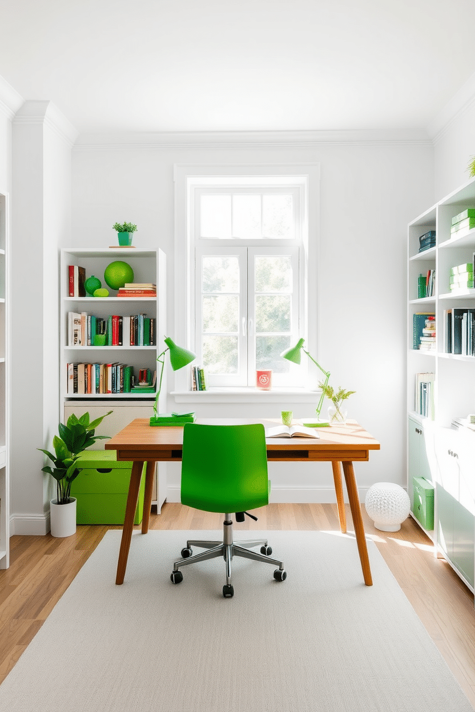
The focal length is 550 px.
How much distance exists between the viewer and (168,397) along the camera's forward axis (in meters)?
4.27

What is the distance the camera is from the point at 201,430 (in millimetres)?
2637

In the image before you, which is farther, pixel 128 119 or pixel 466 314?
pixel 128 119

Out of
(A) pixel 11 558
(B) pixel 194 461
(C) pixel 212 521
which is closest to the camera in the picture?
(B) pixel 194 461

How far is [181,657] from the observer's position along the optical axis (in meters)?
2.18

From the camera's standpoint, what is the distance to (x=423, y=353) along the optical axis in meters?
3.63

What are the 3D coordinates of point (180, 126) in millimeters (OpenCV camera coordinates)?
(-420, -1693, 4091)

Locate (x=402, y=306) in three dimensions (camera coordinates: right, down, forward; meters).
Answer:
(1.27, -0.38, 4.26)

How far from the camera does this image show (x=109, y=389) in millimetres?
4036

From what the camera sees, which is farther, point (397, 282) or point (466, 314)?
point (397, 282)

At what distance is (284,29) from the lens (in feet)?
9.01

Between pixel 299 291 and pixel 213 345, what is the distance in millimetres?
806

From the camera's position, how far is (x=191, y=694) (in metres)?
1.96

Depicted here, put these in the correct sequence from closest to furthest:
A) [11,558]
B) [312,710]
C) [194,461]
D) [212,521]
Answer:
1. [312,710]
2. [194,461]
3. [11,558]
4. [212,521]

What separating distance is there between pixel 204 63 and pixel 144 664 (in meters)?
2.99

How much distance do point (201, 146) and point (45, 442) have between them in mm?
2482

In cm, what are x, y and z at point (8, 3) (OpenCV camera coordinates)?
(-105, -162, 253)

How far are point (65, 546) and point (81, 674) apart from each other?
1.43m

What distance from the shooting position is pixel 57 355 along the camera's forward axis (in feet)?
12.9

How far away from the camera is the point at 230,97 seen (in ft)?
11.7

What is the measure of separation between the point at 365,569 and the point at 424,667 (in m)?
0.72

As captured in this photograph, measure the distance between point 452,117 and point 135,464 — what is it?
309 cm

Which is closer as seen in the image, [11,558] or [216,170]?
[11,558]
